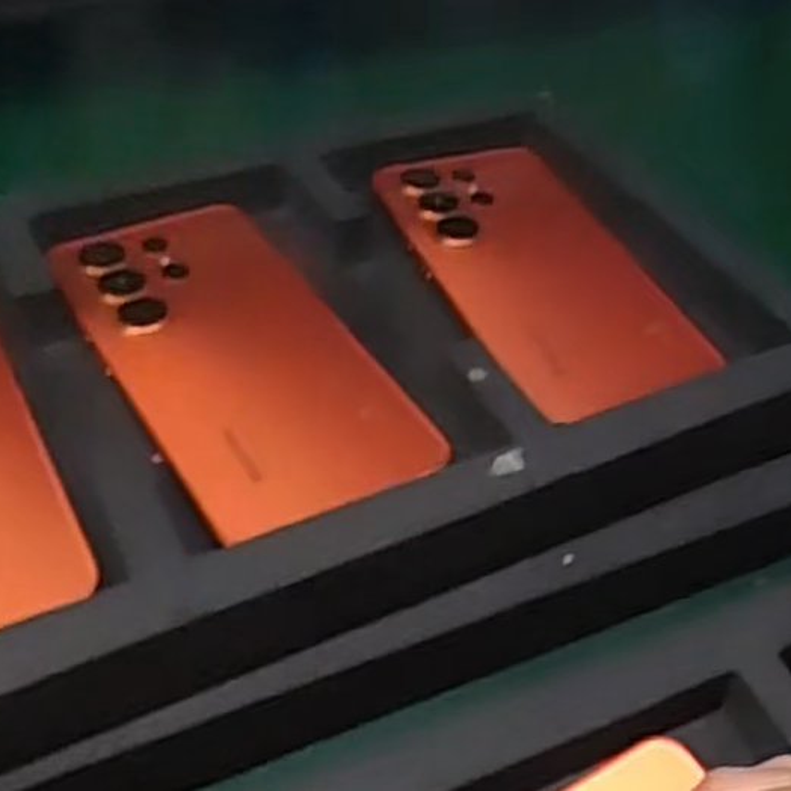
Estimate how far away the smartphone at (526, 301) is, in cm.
42.7
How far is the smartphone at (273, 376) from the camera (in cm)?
37.4
